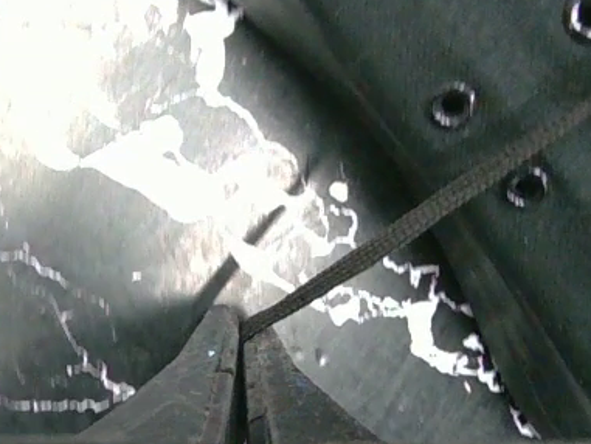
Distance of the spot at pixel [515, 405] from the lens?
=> Maybe 18 cm.
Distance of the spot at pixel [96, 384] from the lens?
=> Maybe 14 cm.
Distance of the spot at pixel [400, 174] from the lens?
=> Maybe 17 cm.
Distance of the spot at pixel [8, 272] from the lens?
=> Maybe 13 cm.
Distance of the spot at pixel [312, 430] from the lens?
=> Maybe 8 cm.
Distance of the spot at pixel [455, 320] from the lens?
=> Maybe 17 cm.
